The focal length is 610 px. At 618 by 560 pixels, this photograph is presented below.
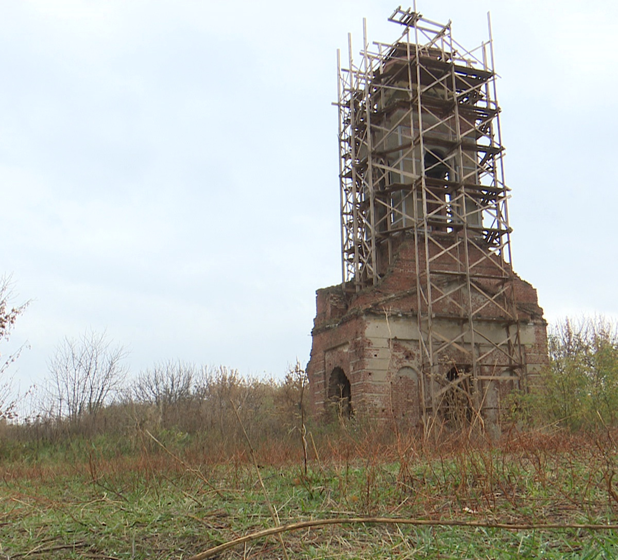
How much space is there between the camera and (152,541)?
3932 millimetres

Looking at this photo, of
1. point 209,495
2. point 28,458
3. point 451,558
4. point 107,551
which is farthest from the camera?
point 28,458

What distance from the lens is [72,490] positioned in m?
7.36

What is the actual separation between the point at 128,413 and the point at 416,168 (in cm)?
1168

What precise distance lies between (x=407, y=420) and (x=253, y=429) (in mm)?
4574

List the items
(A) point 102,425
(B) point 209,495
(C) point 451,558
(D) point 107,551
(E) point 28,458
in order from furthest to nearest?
(A) point 102,425 → (E) point 28,458 → (B) point 209,495 → (D) point 107,551 → (C) point 451,558

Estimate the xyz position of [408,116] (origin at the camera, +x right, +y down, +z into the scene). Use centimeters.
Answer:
(330, -542, 2025)

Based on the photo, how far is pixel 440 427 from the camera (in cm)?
671

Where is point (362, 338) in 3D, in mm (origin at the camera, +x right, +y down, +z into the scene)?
(1487, 1630, 17031)

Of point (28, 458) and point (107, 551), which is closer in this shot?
point (107, 551)

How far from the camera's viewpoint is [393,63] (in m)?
20.6

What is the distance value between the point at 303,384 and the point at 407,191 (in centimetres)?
1620

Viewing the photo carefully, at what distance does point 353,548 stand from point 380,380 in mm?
13752

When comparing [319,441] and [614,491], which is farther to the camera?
[319,441]

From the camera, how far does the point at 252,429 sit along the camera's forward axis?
548 inches

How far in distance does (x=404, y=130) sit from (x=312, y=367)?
332 inches

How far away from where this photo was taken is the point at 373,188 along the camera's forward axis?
65.1ft

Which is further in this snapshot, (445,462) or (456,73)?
(456,73)

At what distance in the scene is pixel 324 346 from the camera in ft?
63.5

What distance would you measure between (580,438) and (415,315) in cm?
1030

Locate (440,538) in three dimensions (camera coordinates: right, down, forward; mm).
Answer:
(758, 1490, 3516)

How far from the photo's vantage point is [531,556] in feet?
10.2

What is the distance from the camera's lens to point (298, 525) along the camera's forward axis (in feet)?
8.26
